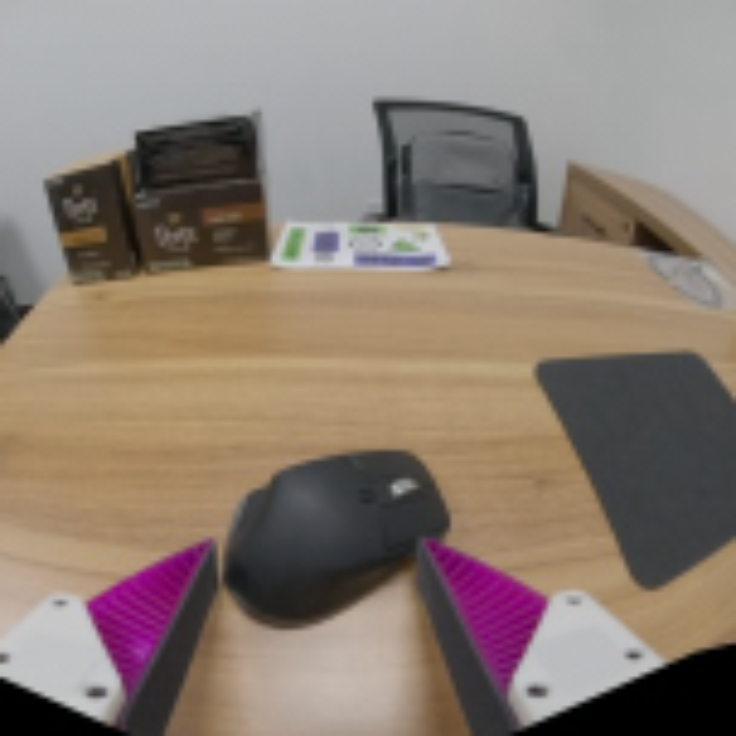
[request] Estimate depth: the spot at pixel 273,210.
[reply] 160.4 centimetres
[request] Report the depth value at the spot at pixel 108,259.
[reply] 41.3 centimetres
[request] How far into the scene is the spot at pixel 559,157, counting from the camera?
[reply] 148.6 centimetres
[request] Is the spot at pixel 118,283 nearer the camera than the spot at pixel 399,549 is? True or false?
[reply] false
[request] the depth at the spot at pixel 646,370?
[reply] 33.8 centimetres
